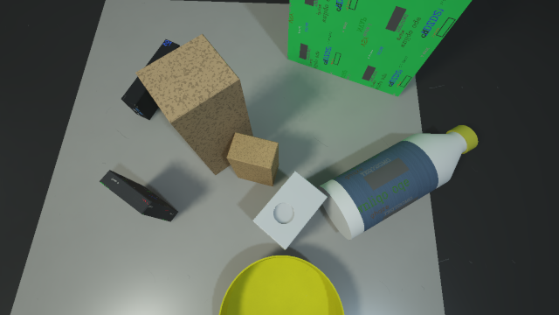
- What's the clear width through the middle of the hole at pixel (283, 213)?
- 1.9 cm
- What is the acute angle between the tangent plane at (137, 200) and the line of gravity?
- 90 deg
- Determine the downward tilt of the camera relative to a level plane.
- 72 deg
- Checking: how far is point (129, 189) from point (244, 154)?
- 11.0 cm
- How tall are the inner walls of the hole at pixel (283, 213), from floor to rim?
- 0.4 cm
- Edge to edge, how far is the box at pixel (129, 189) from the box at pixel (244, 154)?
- 7.7 cm
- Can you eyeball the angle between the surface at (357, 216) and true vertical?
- 62 deg
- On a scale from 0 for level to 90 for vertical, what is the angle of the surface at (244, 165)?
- 89 deg
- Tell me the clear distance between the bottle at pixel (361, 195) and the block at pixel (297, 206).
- 0.5 cm
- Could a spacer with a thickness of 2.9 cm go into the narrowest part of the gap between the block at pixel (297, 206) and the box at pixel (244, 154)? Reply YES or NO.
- NO
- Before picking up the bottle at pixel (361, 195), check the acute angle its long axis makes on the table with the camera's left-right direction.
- 29 deg
